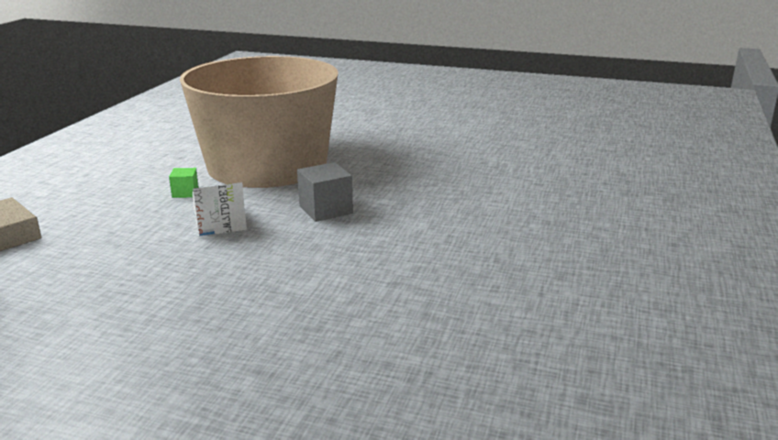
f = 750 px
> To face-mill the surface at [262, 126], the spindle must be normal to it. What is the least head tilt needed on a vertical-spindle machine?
81°.
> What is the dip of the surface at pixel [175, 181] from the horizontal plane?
90°.
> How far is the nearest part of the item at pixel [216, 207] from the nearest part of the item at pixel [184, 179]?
2.8 cm.
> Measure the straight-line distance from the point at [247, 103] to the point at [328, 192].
13.1 cm.
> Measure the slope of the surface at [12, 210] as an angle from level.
0°.
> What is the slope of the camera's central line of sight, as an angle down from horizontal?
26°.
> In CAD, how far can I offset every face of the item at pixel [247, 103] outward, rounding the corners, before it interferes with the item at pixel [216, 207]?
4.0 cm.
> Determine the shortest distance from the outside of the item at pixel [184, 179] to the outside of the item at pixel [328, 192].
12.0 cm.
